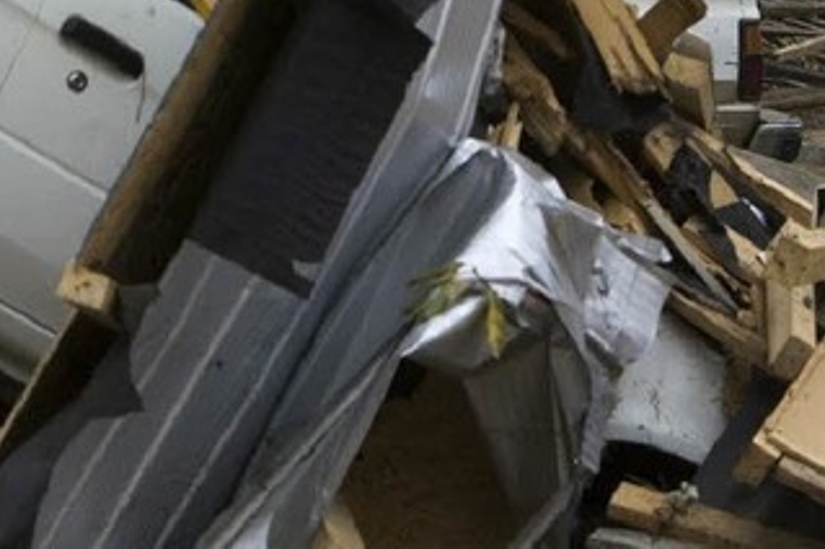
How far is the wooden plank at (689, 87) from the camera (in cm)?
713.7
